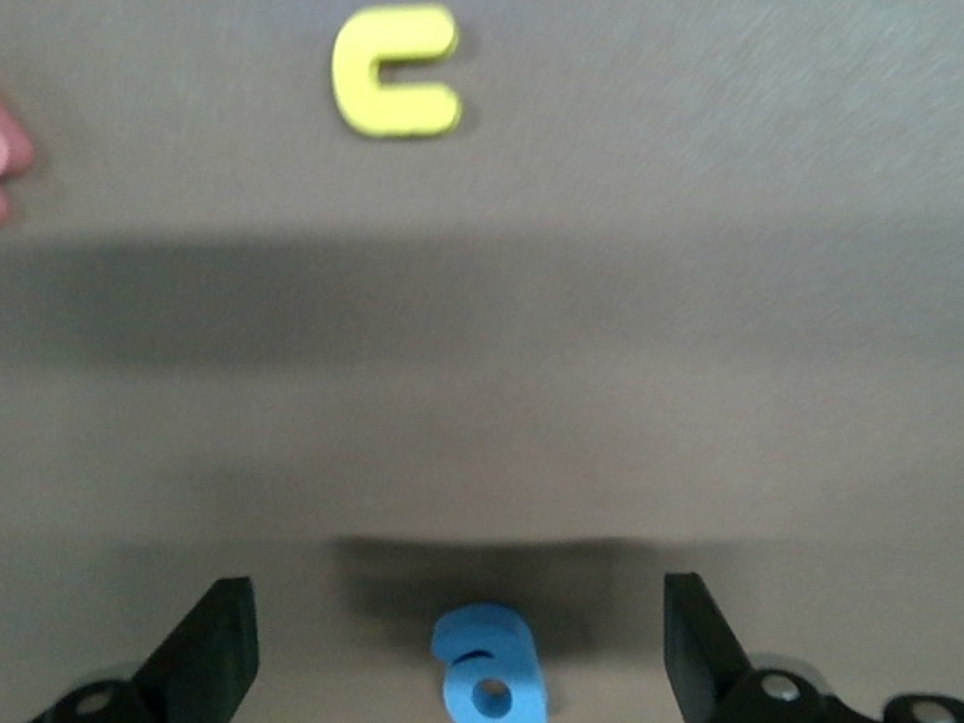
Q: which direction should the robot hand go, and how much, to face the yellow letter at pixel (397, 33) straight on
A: Left by 11mm; up by 120mm.
